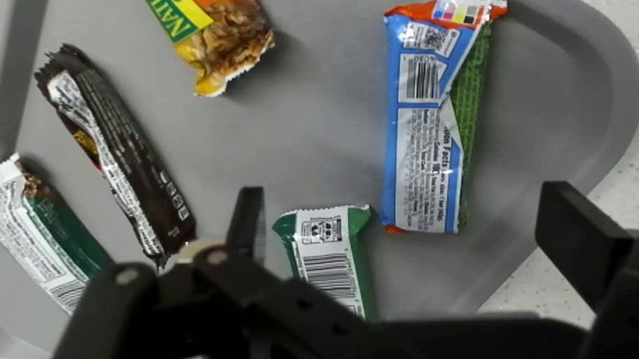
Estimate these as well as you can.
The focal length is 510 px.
Comparing the green bar located at column 329, row 260 with the spot at pixel column 575, row 51, the nearer to the camera is the spot at pixel column 575, row 51.
Comparing the spot at pixel column 452, row 31 with the tray located at column 329, row 111, the nearer to the camera is the spot at pixel column 452, row 31.
Comparing the spot at pixel column 446, row 152 with the spot at pixel column 125, row 334, the nearer to the camera is the spot at pixel column 125, row 334.
Comparing the blue bar located at column 423, row 139 with the spot at pixel column 59, row 240, the nearer to the camera is the blue bar located at column 423, row 139.
